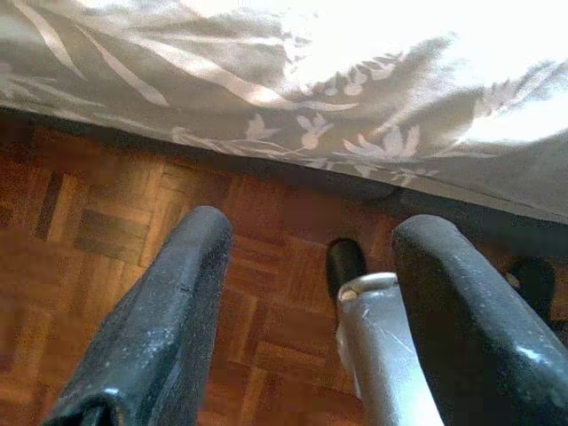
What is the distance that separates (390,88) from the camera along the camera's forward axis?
246 mm

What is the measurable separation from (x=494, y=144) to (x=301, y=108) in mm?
143

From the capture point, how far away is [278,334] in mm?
675

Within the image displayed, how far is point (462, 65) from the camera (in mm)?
234

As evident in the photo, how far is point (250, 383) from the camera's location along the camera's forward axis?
2.221 feet

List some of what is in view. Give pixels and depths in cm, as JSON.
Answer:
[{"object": "parquet floor", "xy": [106, 239], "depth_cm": 68.5}]

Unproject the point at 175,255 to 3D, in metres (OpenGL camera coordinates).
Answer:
(-0.023, -0.009, -0.074)

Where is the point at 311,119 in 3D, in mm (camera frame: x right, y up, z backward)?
(21, 73, -276)

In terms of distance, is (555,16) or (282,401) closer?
(555,16)

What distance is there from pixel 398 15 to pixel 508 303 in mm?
224

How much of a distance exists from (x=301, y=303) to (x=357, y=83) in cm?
50.1

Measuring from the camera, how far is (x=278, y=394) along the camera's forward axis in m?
0.679

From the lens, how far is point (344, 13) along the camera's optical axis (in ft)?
0.763

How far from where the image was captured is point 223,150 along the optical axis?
36.5cm

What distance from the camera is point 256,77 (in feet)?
0.836

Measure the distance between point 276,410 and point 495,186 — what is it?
23.02 inches

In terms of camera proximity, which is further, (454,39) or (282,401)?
(282,401)

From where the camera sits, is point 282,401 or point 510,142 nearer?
point 510,142
